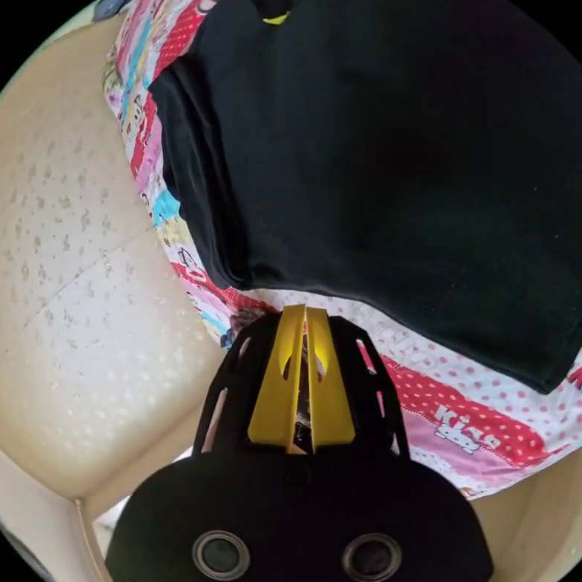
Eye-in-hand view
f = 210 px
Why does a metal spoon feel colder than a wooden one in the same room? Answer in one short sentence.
Metal conducts heat away from your hand faster than wood does.

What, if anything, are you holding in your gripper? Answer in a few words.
Nothing that can be seen

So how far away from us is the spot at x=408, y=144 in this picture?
11.6 cm

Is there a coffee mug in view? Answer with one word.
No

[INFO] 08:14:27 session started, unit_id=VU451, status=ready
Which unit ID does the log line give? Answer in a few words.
VU451

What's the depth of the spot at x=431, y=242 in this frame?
14.1 cm

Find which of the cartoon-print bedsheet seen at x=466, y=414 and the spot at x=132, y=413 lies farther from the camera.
The spot at x=132, y=413

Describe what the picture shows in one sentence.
A black and yellow gripper is over a colourful cartoon-print fabric with a large piece of black cloth lying on it, beside a cream padded surface.

